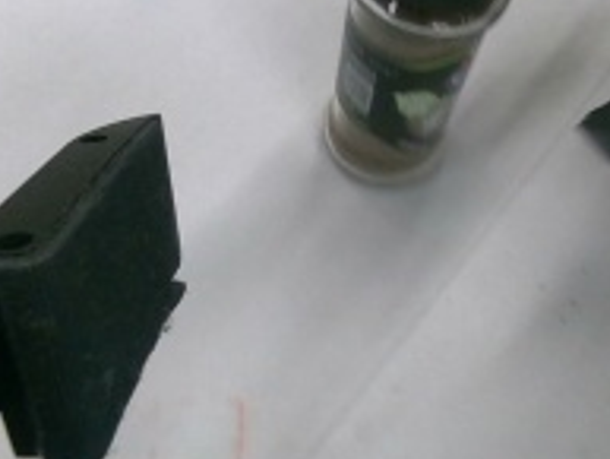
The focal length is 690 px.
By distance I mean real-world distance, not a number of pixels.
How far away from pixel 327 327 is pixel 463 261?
0.049 m

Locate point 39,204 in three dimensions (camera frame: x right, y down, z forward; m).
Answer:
(-0.031, -0.003, 0.084)

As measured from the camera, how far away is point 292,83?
244 millimetres

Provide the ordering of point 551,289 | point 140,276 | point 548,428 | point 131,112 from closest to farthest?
1. point 140,276
2. point 548,428
3. point 551,289
4. point 131,112

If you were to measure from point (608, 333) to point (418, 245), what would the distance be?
66mm

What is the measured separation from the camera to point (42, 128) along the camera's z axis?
0.231m

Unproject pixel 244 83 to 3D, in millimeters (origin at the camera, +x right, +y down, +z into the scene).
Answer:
(-20, -51, 243)

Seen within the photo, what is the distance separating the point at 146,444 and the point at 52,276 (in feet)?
0.405

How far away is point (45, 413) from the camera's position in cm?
8.1

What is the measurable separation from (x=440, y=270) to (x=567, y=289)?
4.2cm

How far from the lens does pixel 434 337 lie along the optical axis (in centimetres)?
20.4

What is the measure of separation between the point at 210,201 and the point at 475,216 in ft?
0.283

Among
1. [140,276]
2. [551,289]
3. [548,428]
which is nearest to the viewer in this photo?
[140,276]

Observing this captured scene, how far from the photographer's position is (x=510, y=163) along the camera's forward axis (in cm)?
23.3

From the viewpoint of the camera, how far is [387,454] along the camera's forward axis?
0.616 feet

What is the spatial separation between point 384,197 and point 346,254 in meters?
0.025

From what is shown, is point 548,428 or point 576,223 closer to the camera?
point 548,428

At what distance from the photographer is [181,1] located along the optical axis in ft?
0.848

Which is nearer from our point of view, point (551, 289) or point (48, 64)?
point (551, 289)

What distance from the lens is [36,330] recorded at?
0.077 metres

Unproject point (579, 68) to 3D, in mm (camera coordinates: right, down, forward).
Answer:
(107, -63, 255)

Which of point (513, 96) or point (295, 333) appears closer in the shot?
point (295, 333)

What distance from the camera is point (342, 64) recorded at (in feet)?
0.632
